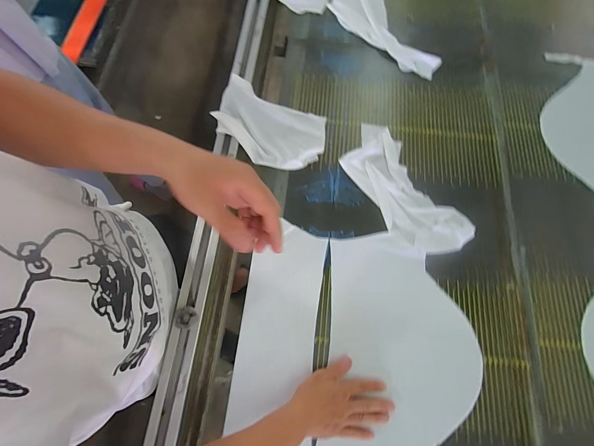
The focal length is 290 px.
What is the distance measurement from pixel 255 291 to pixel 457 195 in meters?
0.48

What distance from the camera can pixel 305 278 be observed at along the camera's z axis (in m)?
0.59

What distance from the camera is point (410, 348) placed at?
0.56 m

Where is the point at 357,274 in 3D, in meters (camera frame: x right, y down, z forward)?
(0.126, 0.106, 0.610)

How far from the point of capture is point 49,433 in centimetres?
23.7

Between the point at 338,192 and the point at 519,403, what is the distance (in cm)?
50.8

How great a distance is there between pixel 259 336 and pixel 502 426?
17.75 inches

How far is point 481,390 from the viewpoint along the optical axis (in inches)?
20.85

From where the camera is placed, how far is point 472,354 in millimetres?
538

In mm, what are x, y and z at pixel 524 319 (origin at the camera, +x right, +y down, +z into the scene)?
(439, 186, 570)

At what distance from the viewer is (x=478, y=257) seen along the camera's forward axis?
1.984ft

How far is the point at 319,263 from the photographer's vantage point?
1.972ft

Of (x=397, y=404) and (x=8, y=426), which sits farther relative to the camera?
(x=397, y=404)

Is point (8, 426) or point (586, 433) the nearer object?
point (8, 426)

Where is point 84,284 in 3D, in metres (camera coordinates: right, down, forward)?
(-0.201, 0.059, 0.279)

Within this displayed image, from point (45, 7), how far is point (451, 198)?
93.00 inches

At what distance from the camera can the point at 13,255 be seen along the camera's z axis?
0.22m

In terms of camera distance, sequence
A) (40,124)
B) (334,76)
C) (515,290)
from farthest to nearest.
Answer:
(334,76) → (515,290) → (40,124)

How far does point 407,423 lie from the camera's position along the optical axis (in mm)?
516

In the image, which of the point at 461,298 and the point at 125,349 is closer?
the point at 125,349

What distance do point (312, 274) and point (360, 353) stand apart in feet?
0.59

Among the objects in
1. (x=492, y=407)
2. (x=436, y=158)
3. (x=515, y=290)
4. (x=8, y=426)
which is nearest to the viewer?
(x=8, y=426)

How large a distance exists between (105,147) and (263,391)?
454 millimetres
